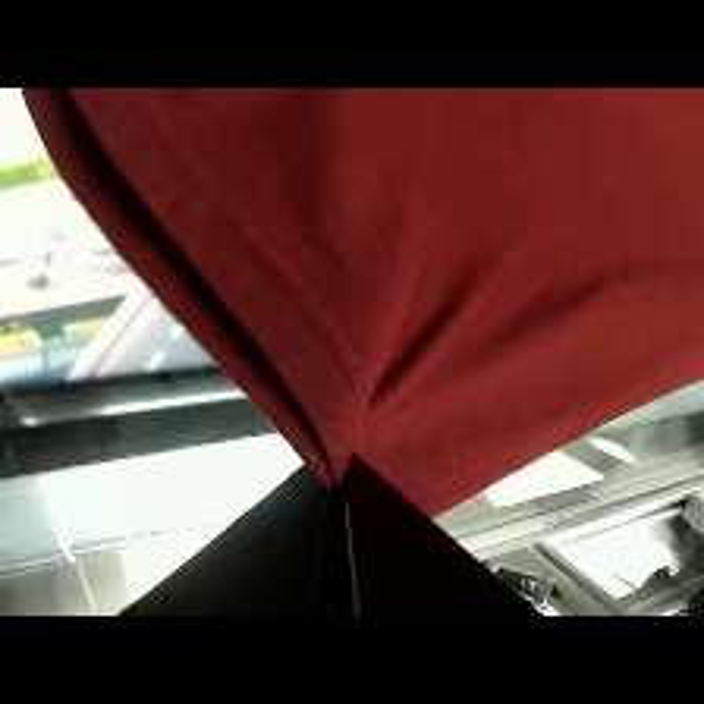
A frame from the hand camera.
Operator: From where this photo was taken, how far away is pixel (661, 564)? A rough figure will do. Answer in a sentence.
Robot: Pixel (661, 564) appears at a camera distance of 56 centimetres.
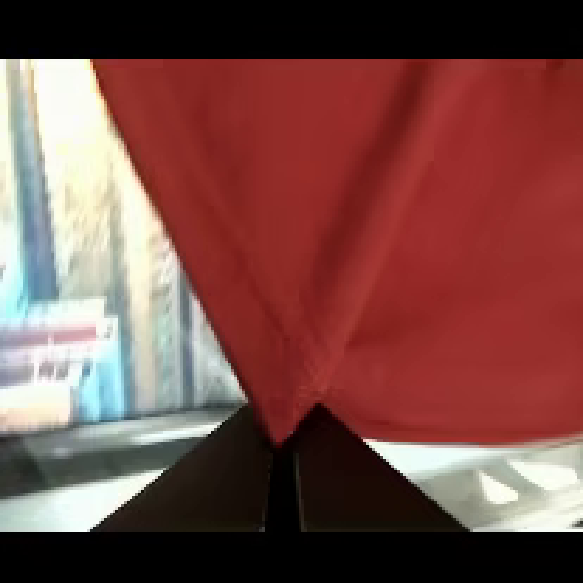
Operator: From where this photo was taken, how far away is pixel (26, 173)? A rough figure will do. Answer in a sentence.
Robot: Pixel (26, 173) appears at a camera distance of 31 centimetres.
